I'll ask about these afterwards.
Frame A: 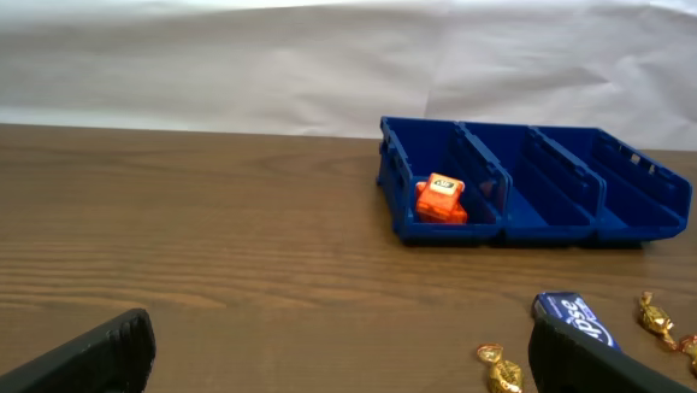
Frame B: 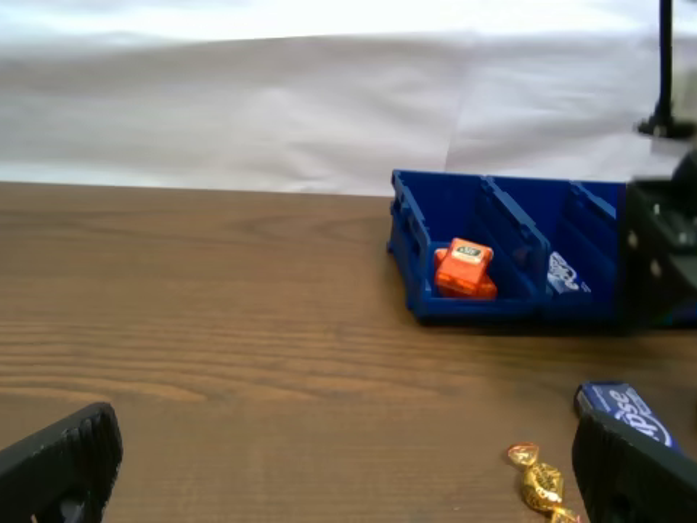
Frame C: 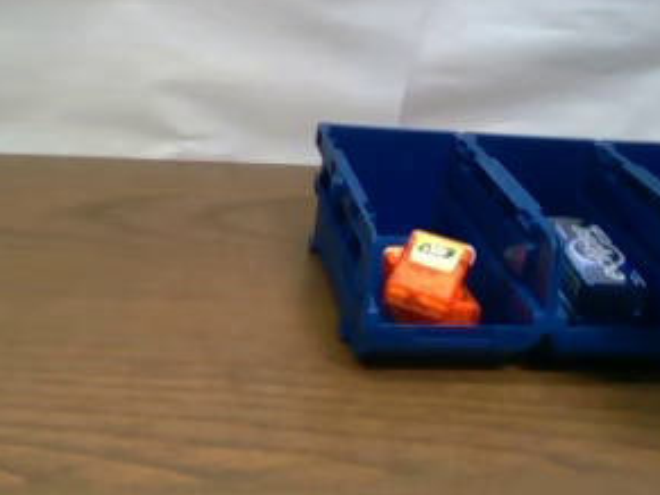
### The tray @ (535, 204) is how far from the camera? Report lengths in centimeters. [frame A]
roughly 48.6cm

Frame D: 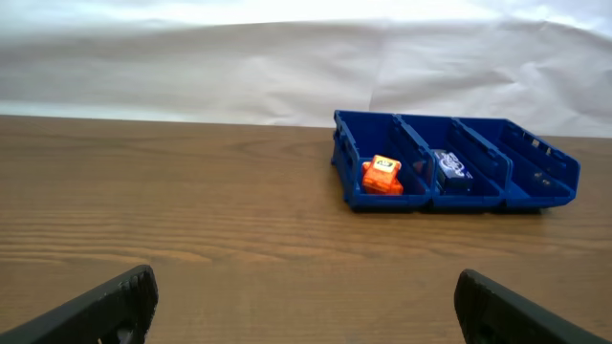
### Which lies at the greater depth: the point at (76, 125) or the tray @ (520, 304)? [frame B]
the point at (76, 125)

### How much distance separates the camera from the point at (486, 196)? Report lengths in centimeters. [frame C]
roughly 45.8cm

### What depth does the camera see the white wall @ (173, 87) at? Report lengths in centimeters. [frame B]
roughly 54.5cm

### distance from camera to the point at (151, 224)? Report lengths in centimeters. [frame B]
roughly 51.5cm

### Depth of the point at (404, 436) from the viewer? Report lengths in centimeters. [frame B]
roughly 30.4cm

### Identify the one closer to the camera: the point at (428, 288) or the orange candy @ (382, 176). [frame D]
the point at (428, 288)

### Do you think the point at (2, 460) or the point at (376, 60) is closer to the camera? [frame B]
the point at (2, 460)

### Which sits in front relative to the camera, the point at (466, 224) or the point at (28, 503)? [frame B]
the point at (28, 503)

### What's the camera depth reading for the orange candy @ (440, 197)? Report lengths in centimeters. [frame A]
roughly 40.5cm

